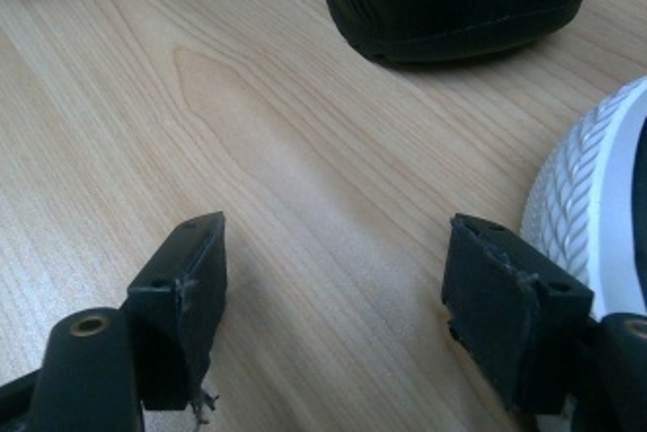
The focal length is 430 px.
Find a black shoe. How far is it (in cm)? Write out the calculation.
Pixel: (399, 28)
Edge pixels: (339, 28), (558, 28)
Apparent span = 558 - 339 = 219 px
Physical span ≈ 7.2 cm
Depth = focal length * physical span / apparent span = 430 * 7.2 / 219 = 14.1 cm
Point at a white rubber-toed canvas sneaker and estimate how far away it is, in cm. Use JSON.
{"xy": [616, 219], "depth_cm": 7.8}
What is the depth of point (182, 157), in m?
0.13
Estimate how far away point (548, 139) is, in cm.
13.5
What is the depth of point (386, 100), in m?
0.14
